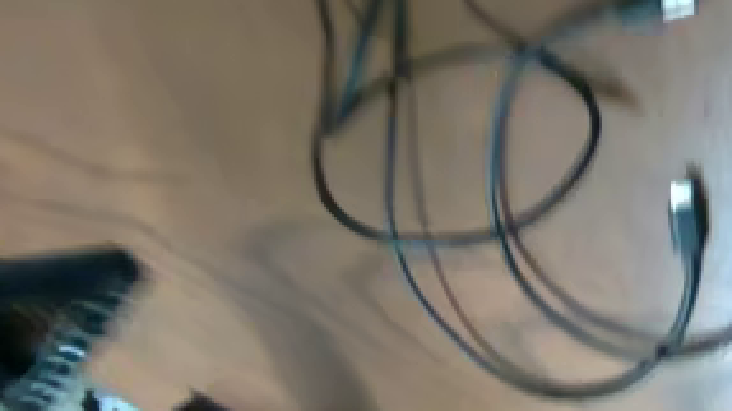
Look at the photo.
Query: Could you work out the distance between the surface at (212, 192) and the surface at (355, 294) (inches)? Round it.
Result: about 5 in
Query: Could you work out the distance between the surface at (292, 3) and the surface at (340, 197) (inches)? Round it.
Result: about 4 in
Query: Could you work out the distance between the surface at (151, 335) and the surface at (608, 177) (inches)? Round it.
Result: about 20 in
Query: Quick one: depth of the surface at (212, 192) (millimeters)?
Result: about 567 mm
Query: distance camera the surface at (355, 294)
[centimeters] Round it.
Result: about 49 cm
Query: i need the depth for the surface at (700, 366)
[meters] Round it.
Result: about 0.32 m
